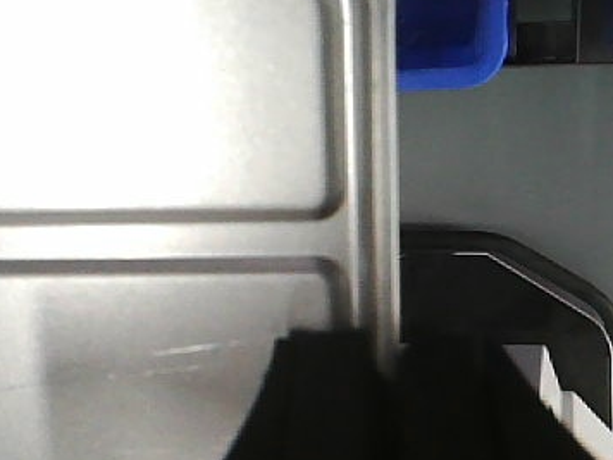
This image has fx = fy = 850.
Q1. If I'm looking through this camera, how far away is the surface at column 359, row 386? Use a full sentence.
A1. The estimated depth of the surface at column 359, row 386 from the camera is 104 mm.

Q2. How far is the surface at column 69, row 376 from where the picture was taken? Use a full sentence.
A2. The surface at column 69, row 376 appears at a camera distance of 155 mm.

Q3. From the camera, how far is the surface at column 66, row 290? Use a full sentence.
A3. From the viewpoint of this photo, the surface at column 66, row 290 is 150 mm away.

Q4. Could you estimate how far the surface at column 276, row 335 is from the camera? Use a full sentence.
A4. The camera sees the surface at column 276, row 335 at a depth of 142 mm.

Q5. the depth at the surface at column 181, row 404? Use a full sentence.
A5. The surface at column 181, row 404 appears at a camera distance of 150 mm.

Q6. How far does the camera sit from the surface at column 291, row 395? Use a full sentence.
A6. The camera is separated from the surface at column 291, row 395 by 103 mm.

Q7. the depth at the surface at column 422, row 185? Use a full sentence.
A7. From where the picture was taken, the surface at column 422, row 185 is about 1075 mm away.

